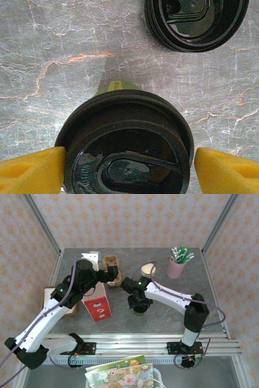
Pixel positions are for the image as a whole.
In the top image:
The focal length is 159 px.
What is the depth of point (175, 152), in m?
0.085
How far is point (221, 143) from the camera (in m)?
0.236
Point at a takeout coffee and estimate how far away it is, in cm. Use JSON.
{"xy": [126, 146], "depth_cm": 8.4}
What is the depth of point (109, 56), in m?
0.187
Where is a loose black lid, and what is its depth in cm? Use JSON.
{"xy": [196, 22], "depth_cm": 15.8}
